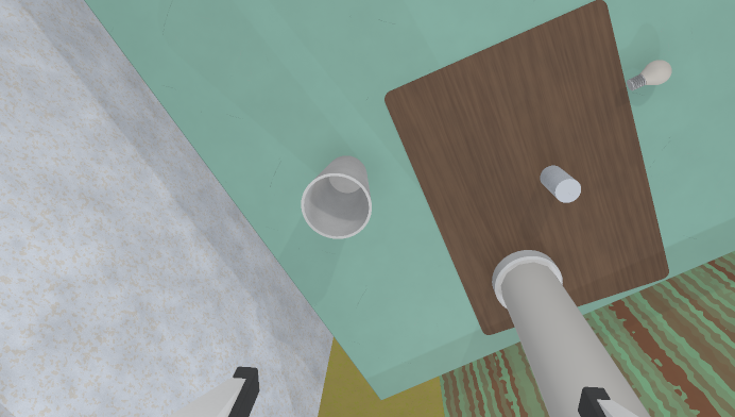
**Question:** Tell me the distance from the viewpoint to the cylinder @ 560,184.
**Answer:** approx. 47.2 cm

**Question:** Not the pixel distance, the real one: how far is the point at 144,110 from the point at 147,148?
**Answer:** approx. 8.5 cm

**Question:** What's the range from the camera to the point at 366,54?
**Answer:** approx. 48.1 cm

